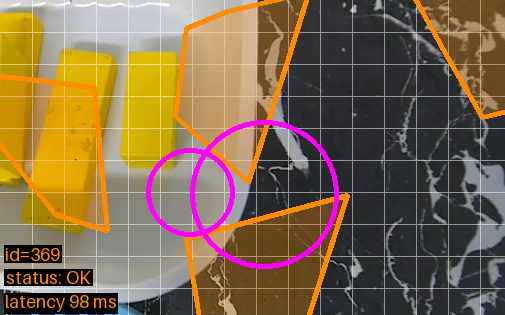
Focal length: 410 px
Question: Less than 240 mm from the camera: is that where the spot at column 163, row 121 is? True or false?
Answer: true

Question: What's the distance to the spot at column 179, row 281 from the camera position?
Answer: 138 mm

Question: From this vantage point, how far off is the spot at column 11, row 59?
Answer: 175 mm

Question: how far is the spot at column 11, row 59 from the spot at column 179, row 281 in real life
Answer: 130 mm

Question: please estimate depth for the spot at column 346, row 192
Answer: 221 mm

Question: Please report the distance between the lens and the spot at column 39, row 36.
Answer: 209 mm

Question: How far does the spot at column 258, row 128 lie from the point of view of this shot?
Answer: 223 mm

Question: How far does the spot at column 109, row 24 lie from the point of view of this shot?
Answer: 221 mm

